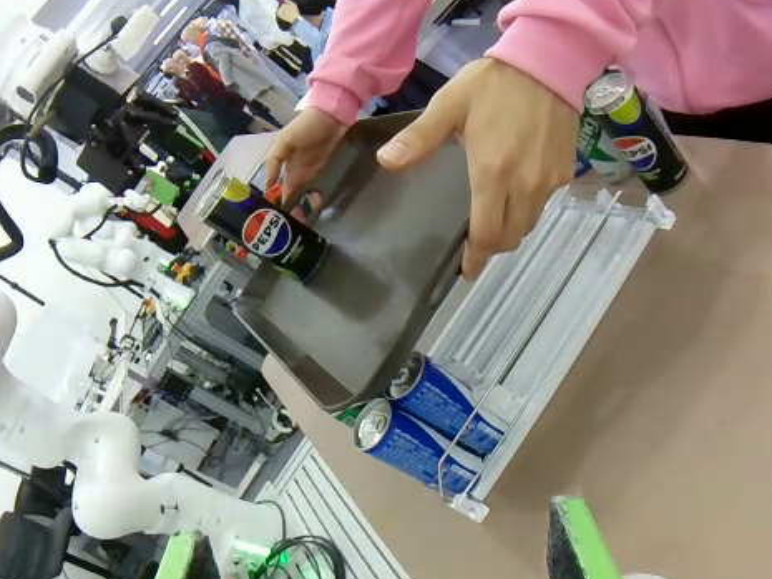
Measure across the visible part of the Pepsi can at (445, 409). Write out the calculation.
Physical size: about 4.8 cm
Edges: (433, 427), (464, 386)
Apparent size = sqrt((464 - 433)^2 + (427 - 386)^2) = 51 px
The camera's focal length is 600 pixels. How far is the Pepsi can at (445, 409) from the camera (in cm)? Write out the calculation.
Depth = focal length * physical size / apparent size = 600 * 4.8 / 51 = 56.5 cm
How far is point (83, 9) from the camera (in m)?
3.524
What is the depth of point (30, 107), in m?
0.429
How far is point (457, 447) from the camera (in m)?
0.581
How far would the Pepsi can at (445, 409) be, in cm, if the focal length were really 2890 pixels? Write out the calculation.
Depth = focal length * physical size / apparent size = 2890 * 4.8 / 51 = 272.0 cm
